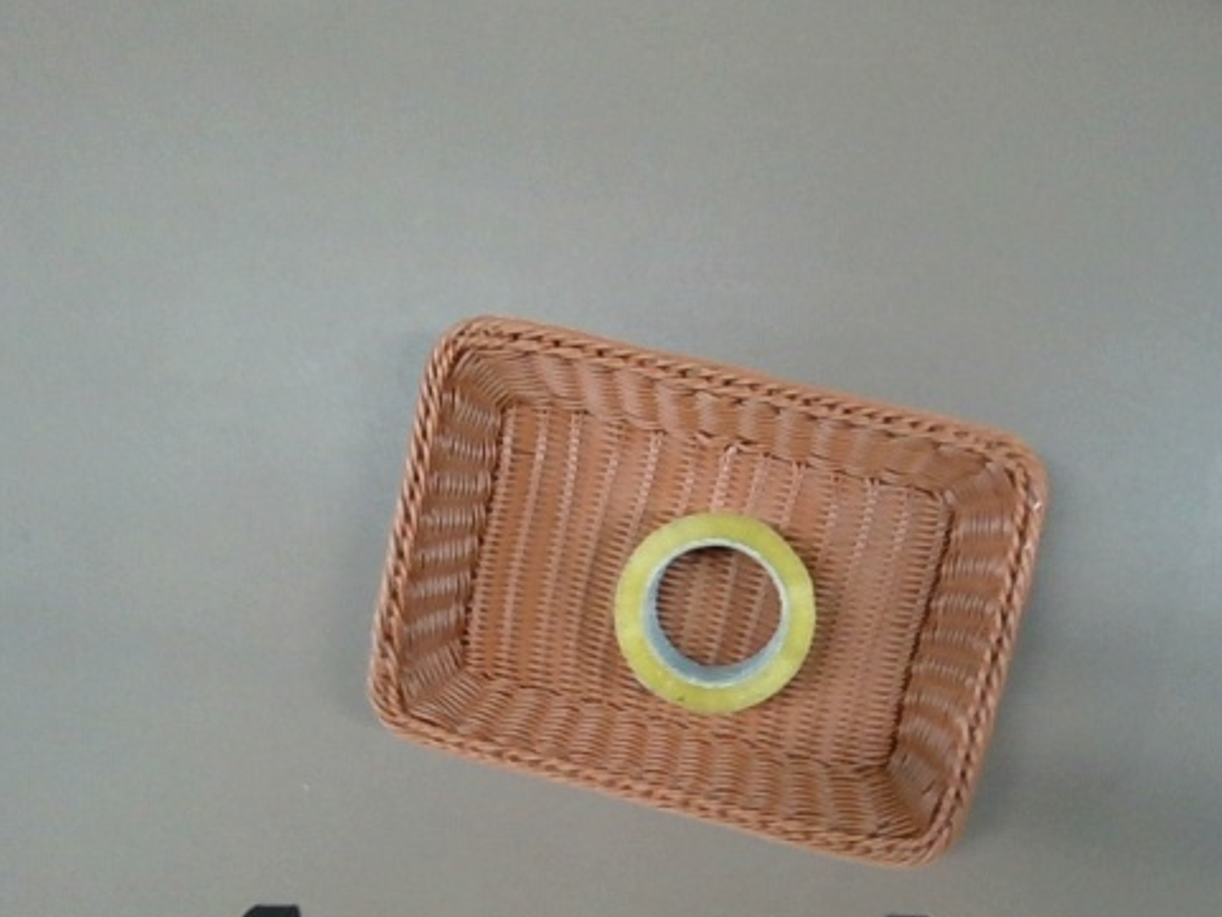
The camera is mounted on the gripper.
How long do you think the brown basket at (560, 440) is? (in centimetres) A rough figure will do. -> Around 34 centimetres.
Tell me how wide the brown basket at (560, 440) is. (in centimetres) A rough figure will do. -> Around 24 centimetres.
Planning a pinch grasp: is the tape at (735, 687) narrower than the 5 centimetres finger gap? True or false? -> False.
